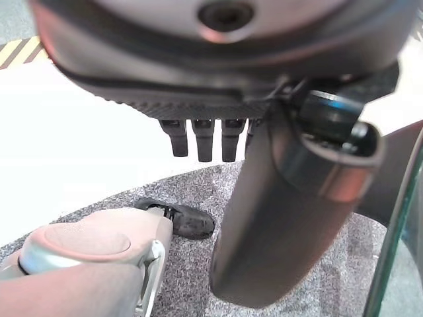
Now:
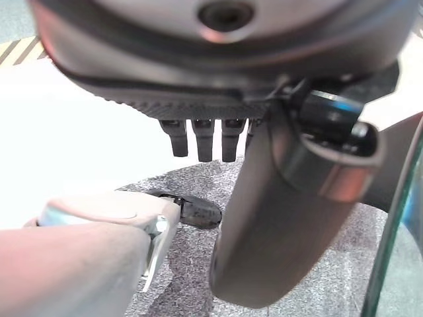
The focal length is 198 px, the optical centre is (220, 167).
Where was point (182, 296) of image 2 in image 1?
[173, 310]
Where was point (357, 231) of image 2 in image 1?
[354, 240]
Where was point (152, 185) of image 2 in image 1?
[142, 194]
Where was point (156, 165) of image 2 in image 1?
[146, 173]
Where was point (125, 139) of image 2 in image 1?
[114, 146]
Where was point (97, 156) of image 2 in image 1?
[85, 164]
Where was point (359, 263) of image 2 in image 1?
[356, 273]
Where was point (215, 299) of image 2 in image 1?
[207, 313]
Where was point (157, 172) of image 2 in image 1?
[148, 180]
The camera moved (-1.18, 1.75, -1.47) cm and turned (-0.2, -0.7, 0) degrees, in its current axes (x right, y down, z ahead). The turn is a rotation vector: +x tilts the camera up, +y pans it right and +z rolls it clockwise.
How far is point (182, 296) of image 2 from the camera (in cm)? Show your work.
In image 1: (173, 310)
Lens distortion: small
Without the rotation = (173, 310) rotated by (0.2, 0.7, 0) degrees = (176, 309)
Disparity in y = 309 - 296 = 13 px
Pixels from centre = 309 - 167 = 142 px
Depth = (focal length · move down - pixels from centre · move ahead) / disparity = (198 · 1.75 - 142 · (-1.47)) / 13 = (346.5 - (-208.74)) / 13 = 555.24 / 13 = 42.7 cm
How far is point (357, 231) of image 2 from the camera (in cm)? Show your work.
In image 1: (354, 240)
Lens distortion: small
Without the rotation = (354, 240) rotated by (0.2, 0.7, 0) degrees = (357, 240)
Disparity in y = 240 - 231 = 9 px, too small to triangulate
Depth by eye ≈ 54.1 cm
